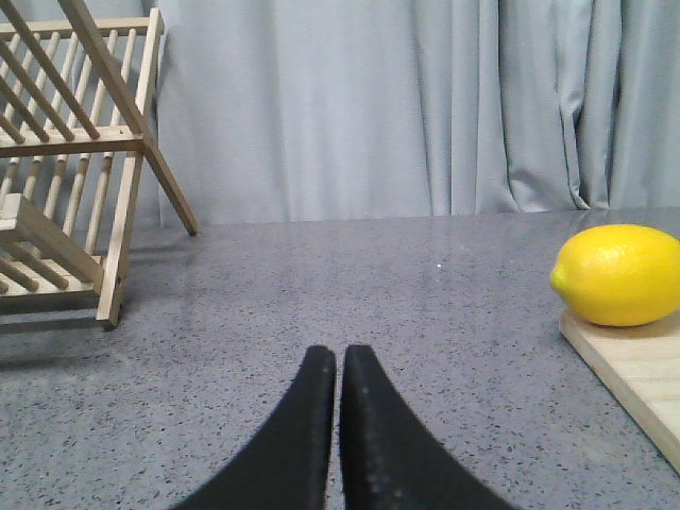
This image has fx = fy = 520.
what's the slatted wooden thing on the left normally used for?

Probably drying or holding dishes

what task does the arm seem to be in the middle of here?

It's not clear, but the open view of the counter suggests it may be about to pick something up.

What distance along the pointing axis separates the jaws from the wooden board near [638, 371]?

14.8 cm

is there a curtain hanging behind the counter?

Yes, a pale grey curtain hangs across the back.

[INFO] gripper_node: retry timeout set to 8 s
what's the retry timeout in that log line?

8 s

how much further forward from the fingertips to the lemon near [618, 275]

18.5 cm

